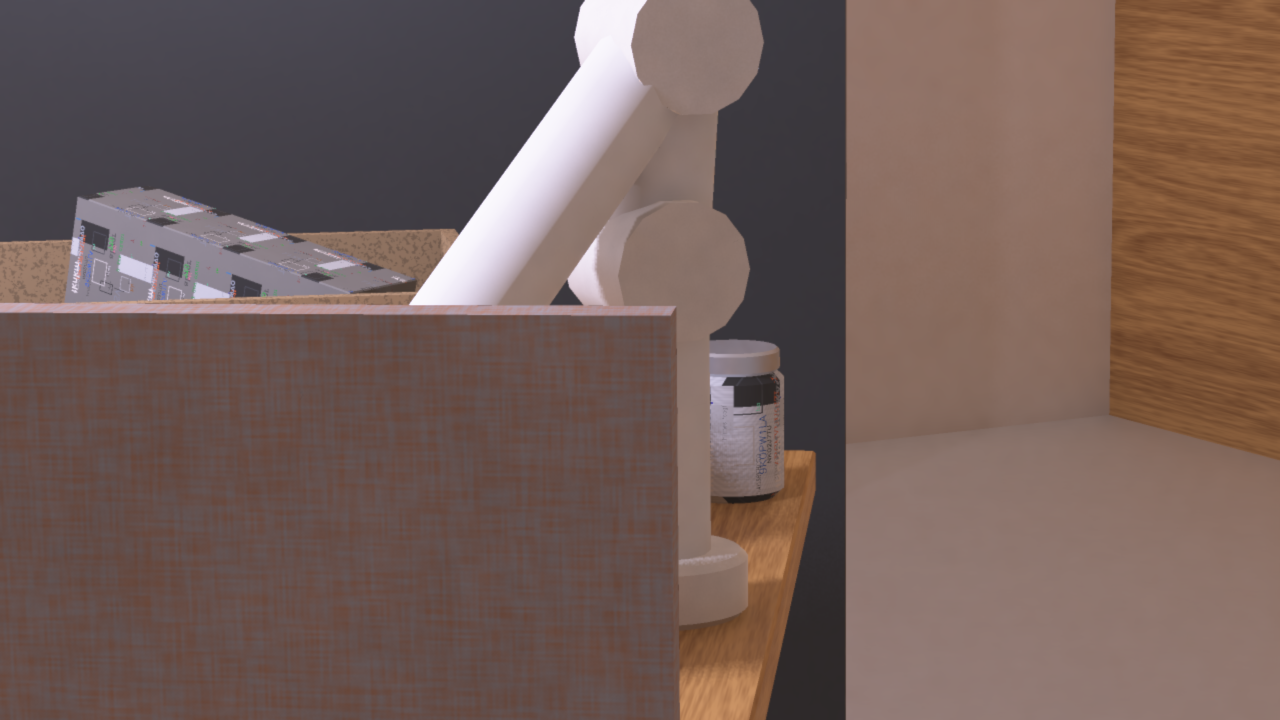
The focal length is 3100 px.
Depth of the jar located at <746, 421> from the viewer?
The camera is 6.5 feet from the jar located at <746, 421>.
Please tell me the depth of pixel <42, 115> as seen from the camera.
Close to 8.2 feet.
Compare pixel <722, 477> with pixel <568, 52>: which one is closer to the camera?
pixel <722, 477>
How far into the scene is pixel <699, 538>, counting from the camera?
It's about 5.6 feet away.
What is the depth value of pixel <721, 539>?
Its depth is about 5.7 feet.
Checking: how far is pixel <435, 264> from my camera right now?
6.7 feet or so.
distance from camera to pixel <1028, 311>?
Somewhere near 20.3 feet.
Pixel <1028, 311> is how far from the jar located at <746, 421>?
My estimate is 14.0 feet.
